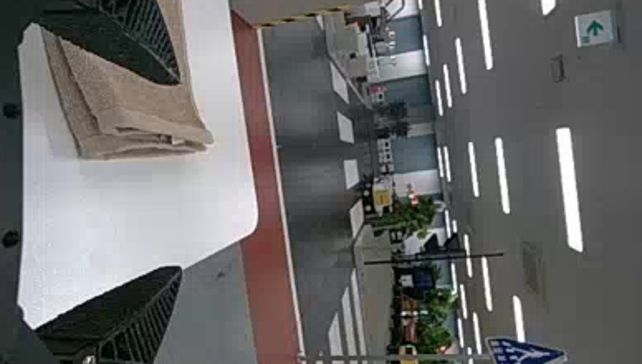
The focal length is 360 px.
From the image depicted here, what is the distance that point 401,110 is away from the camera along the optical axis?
10.99 m

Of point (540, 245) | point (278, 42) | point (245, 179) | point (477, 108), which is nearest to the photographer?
point (245, 179)

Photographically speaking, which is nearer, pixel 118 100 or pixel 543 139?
pixel 118 100

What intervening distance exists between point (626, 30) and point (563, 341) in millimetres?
3632

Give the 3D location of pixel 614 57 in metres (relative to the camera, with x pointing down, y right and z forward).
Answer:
(-0.938, 2.202, 2.637)

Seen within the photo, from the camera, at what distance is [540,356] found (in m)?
2.57

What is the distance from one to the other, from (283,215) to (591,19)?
9.365 feet

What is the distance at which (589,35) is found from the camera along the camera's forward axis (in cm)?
255.6

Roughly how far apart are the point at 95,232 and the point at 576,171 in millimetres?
4147

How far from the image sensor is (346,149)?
7.42 metres

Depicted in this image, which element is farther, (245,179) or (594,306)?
(594,306)

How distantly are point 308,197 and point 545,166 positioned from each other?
2841 millimetres

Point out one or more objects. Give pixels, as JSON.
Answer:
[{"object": "towel", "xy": [133, 101]}]

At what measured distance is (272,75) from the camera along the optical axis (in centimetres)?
348.6

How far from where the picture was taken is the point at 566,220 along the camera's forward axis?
12.405ft

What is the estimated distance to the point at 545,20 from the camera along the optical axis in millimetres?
3717

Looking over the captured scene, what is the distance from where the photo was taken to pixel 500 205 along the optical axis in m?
6.53

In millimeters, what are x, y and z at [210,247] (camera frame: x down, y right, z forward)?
(81, -136, 446)
